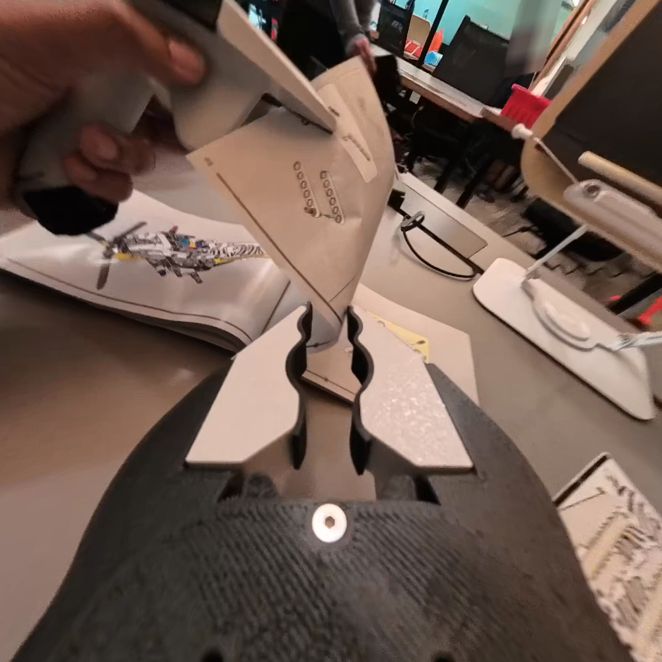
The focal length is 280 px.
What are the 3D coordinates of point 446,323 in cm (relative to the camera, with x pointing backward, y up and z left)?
(-29.2, 0.7, -12.1)

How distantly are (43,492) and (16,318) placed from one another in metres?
0.11

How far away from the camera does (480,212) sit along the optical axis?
8.997 ft

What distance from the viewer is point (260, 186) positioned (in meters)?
0.13

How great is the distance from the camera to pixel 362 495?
0.16 m

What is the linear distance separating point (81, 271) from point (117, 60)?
12.9 cm

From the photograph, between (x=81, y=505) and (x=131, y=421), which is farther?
(x=131, y=421)

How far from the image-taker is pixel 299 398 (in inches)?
3.15

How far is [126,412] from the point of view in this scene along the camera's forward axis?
153 mm

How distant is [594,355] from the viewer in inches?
13.17

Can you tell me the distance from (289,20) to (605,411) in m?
1.52

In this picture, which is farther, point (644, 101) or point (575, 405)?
point (575, 405)

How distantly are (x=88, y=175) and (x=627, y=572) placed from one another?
0.39 m

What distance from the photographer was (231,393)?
3.19 inches

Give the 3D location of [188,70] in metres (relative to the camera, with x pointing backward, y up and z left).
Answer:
(-0.119, 0.112, 0.061)

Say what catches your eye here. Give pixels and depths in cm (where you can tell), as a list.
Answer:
- looped black cable (437, 258)
- printed sheet (623, 537): 19.9 cm
- instruction booklet (161, 272): 19.4 cm

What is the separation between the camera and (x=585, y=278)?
2513 millimetres

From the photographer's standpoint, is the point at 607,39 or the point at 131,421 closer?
the point at 131,421
